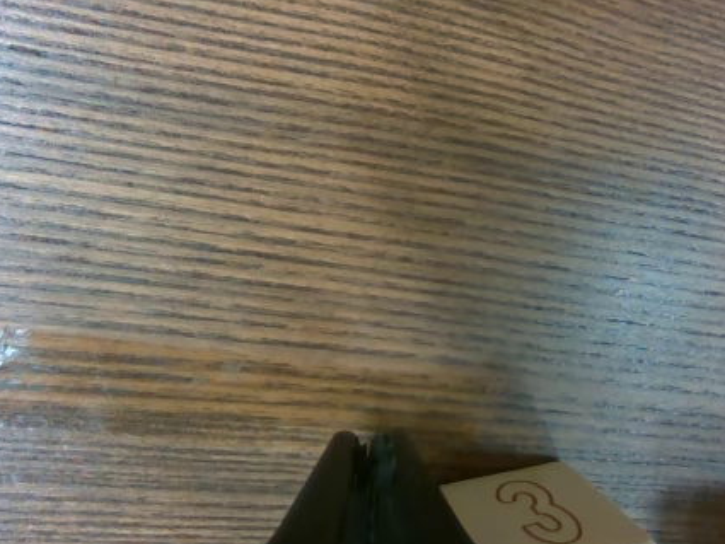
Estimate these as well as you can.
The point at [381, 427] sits 111 millimeters from the camera.
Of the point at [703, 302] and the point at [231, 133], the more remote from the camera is the point at [703, 302].
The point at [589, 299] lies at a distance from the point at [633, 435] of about 35 millimeters.
